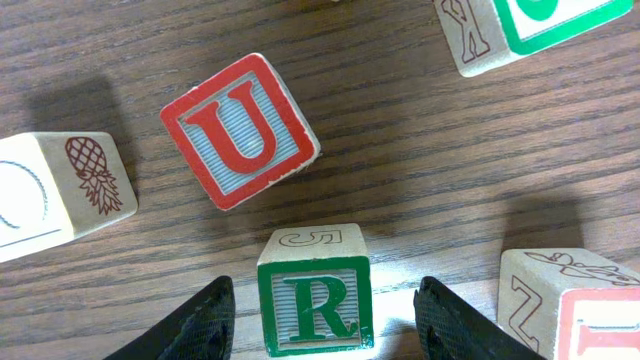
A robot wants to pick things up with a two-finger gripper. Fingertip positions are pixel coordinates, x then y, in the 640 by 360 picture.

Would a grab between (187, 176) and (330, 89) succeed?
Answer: Yes

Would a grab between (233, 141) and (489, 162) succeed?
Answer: No

